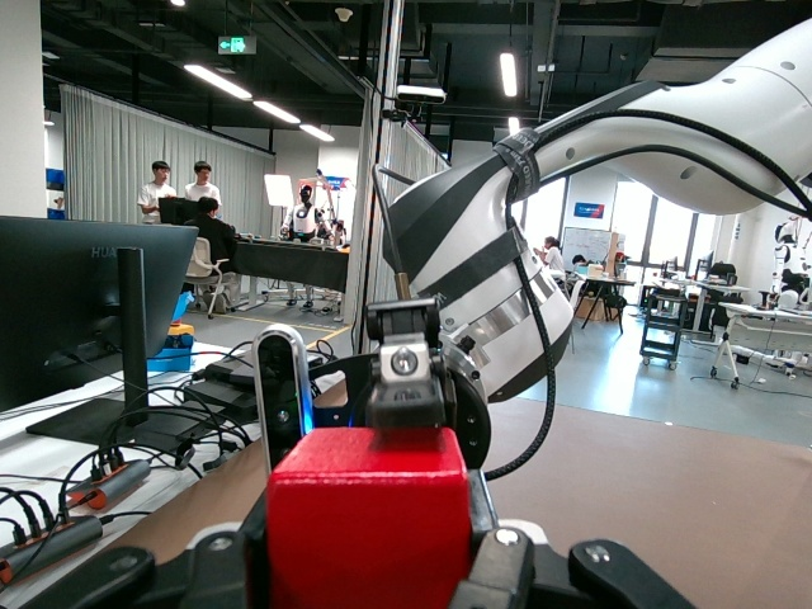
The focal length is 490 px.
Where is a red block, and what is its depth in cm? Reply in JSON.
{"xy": [371, 517], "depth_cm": 13.5}
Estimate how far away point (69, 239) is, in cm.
79.3
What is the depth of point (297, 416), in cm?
25.6
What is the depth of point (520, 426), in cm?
112.3
